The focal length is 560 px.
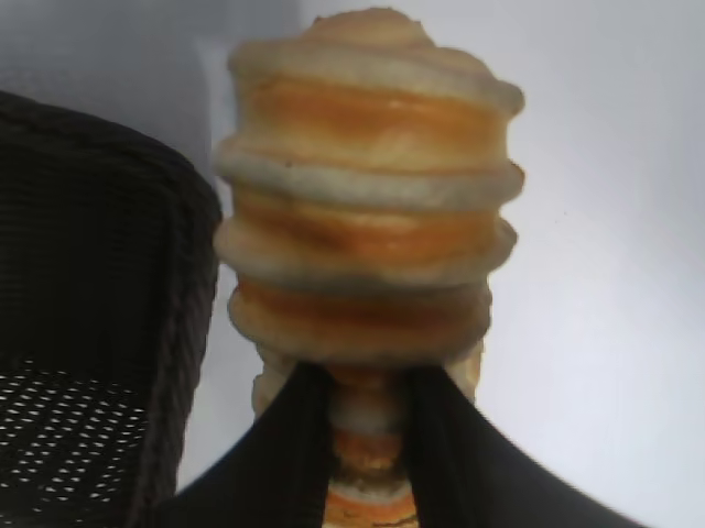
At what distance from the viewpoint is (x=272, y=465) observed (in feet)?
0.254

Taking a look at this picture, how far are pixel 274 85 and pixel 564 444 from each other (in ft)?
1.006

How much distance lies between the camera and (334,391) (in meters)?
0.103

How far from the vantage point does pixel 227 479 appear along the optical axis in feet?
0.244

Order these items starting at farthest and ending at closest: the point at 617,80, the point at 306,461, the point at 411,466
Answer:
the point at 617,80 → the point at 411,466 → the point at 306,461

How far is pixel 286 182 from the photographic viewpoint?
93 mm

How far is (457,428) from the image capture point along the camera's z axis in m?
0.087

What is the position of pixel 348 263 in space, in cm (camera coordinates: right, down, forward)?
(-0.1, 0.2, 9.5)

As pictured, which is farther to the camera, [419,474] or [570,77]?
[570,77]

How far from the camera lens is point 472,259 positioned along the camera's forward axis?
10.3cm

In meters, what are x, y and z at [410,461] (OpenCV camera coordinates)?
(0.011, 0.041, 0.110)

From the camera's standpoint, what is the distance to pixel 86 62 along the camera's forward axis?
11.29 inches

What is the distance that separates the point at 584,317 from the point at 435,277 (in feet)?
0.837

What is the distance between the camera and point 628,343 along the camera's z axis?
1.061 feet

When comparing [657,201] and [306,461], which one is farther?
[657,201]

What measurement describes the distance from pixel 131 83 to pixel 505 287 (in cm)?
22.7

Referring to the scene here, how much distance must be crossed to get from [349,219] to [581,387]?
0.920 feet

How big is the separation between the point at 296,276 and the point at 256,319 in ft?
0.044

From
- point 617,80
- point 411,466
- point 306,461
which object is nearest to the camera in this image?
point 306,461

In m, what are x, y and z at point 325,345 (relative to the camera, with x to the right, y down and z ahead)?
(-0.005, 0.016, 0.098)

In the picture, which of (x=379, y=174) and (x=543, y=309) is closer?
(x=379, y=174)

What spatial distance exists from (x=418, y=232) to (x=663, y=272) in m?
0.274

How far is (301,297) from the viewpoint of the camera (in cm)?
9.8
